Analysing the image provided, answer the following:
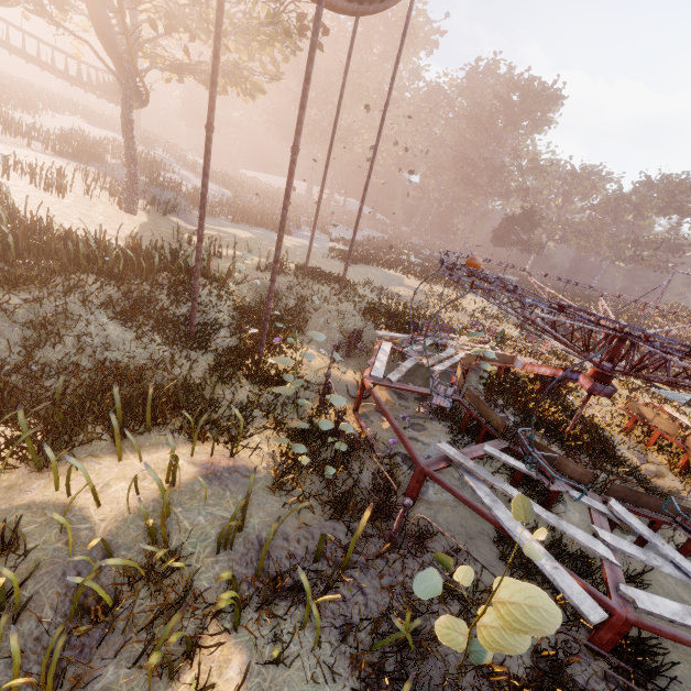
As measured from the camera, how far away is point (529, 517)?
2.74 m

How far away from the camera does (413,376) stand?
1249cm

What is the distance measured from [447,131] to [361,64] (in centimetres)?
2808

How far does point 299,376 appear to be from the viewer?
388 inches

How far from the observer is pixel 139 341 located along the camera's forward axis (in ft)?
30.4

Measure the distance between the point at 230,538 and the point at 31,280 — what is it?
27.6ft

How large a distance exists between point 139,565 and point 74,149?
3051 cm

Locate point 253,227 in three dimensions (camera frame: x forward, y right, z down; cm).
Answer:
(3001, -785, -1006)

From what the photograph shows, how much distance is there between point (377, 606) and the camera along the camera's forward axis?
4.82 metres

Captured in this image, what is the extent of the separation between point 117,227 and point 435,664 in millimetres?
19795

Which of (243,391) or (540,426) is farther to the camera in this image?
(540,426)

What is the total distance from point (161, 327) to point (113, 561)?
7.34 metres

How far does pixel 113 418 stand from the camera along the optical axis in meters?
5.77

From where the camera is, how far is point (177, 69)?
748 inches

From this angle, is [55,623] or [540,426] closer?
[55,623]

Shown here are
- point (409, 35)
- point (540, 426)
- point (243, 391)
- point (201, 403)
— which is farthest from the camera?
point (409, 35)

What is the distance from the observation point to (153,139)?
44973mm

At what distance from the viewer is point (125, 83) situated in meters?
17.4

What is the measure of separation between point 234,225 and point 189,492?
26307 millimetres

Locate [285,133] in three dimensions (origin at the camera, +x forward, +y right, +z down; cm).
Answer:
(5537, -945, -3323)

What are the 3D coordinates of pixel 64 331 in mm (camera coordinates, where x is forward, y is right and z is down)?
(8273, -6630, -320)

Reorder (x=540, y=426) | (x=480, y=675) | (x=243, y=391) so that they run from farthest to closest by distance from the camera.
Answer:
1. (x=540, y=426)
2. (x=243, y=391)
3. (x=480, y=675)
